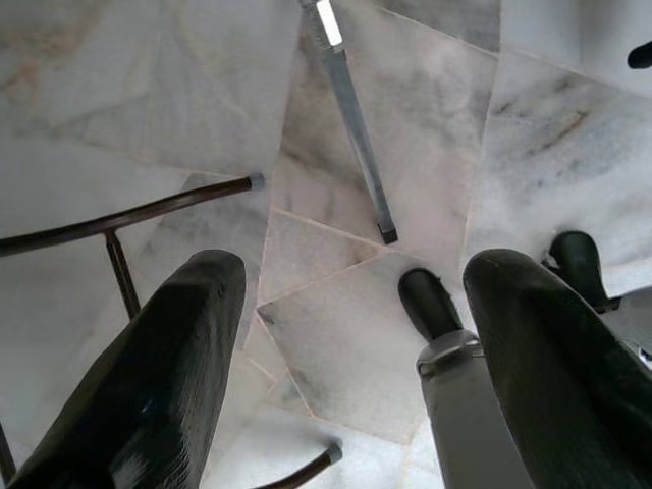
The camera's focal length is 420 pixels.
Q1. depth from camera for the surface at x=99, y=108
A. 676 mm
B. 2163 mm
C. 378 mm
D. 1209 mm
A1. A

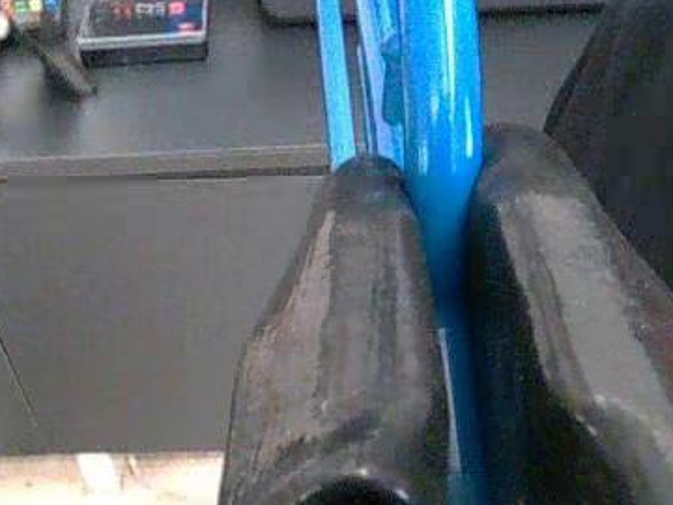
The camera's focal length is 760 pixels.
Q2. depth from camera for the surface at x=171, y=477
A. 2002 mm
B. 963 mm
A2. B

